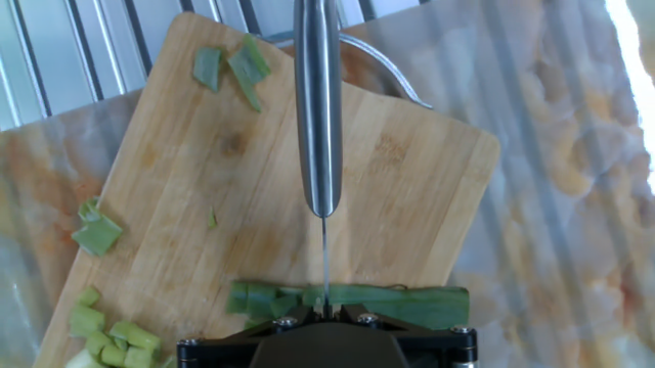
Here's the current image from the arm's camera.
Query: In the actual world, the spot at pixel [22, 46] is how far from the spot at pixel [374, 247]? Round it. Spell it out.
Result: Twenty-nine centimetres
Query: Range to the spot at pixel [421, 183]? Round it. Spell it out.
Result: Thirty-one centimetres
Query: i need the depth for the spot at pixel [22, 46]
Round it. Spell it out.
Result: Thirty-three centimetres
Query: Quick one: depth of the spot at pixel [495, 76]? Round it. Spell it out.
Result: Thirty-two centimetres
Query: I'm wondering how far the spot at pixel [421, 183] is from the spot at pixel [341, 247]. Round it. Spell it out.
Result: Seven centimetres
